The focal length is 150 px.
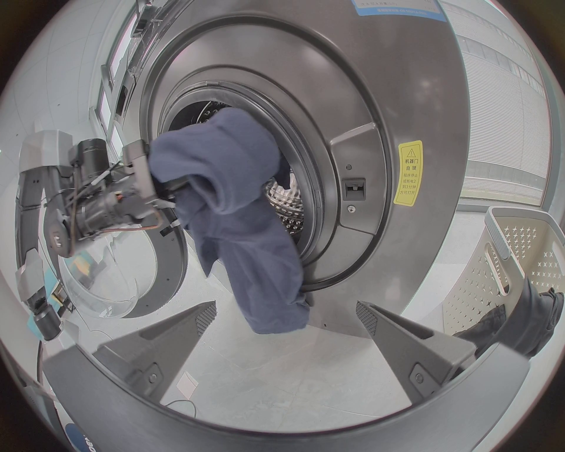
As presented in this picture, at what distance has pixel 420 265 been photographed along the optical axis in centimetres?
13.8

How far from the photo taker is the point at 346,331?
36.9 cm

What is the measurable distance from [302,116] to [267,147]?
40 millimetres

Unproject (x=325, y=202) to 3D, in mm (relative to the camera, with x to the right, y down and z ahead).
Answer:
(42, -23, 153)

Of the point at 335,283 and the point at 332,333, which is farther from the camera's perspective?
the point at 332,333

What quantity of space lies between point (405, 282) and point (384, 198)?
0.134 m

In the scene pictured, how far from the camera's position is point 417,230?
11.7 cm

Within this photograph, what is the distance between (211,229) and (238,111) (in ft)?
0.429

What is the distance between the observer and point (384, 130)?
86 millimetres

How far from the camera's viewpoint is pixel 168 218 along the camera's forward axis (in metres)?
0.308

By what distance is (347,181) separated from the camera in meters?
0.129

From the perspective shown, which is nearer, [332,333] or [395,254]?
[395,254]

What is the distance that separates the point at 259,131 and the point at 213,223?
0.113 metres

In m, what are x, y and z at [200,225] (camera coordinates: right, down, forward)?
(-0.100, 0.000, 0.169)

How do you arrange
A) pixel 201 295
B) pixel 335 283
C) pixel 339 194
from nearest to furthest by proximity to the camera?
pixel 339 194 → pixel 335 283 → pixel 201 295

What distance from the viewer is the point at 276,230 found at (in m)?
0.178

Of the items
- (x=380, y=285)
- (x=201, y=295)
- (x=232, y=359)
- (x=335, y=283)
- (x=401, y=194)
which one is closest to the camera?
(x=401, y=194)

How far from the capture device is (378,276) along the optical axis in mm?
178

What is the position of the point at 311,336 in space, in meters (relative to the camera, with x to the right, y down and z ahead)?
(0.088, 0.353, 0.416)

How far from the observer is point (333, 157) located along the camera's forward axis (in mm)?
123

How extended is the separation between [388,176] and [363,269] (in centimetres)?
12.6

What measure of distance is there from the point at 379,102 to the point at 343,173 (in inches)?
2.55

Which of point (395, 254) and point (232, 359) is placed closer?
point (395, 254)
